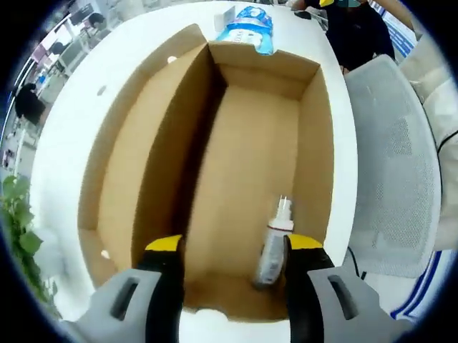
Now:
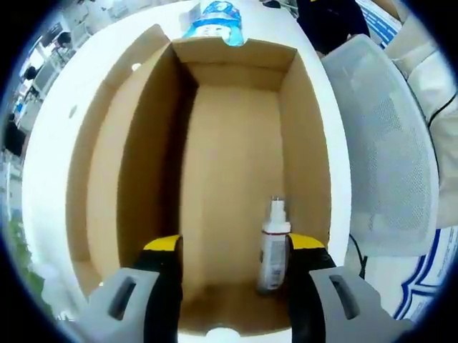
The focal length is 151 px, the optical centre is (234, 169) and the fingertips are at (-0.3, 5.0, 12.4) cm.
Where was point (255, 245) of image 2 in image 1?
[258, 239]
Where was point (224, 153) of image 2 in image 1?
[243, 152]
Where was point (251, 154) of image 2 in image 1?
[267, 156]
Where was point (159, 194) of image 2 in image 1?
[178, 182]
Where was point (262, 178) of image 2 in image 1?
[274, 178]
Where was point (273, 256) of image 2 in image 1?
[273, 250]
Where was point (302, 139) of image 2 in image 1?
[314, 147]
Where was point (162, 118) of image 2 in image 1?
[192, 112]
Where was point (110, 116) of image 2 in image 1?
[141, 102]
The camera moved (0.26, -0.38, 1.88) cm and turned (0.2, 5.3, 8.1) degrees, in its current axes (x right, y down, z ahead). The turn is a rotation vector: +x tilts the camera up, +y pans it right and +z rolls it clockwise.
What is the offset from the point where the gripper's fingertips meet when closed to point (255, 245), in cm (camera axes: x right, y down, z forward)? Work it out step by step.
Match in image 1: (258, 239)
Lens distortion: too large to triangulate
Estimated depth: about 16.4 cm
Right of the camera: about 2.5 cm
Down from the camera: about 9.1 cm
Offset = (right, down, depth) - fingertips = (2.5, 9.1, 16.4) - (-0.3, 5.0, 12.4) = (2.8, 4.1, 4.0) cm
Between the fingers? no
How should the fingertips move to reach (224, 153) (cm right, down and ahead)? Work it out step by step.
Match in image 1: (243, 152)
Lens distortion: small
With the camera's turn undone = (243, 152) rotated by (-0.2, -5.3, -8.1) degrees = (227, 152)
Shift in x = 227 - 224 = 3 px, too small to triangulate
Estimated depth: about 18.4 cm
Right of the camera = (x - centre x) * depth / focal length = (224 - 234) * 18.4 / 151 = -1.2 cm
Down from the camera = (y - centre y) * depth / focal length = (153 - 169) * 18.4 / 151 = -1.9 cm
Offset = (right, down, depth) - fingertips = (-1.2, -1.9, 18.4) - (-0.3, 5.0, 12.4) = (-0.9, -6.9, 6.0) cm
Between the fingers? no
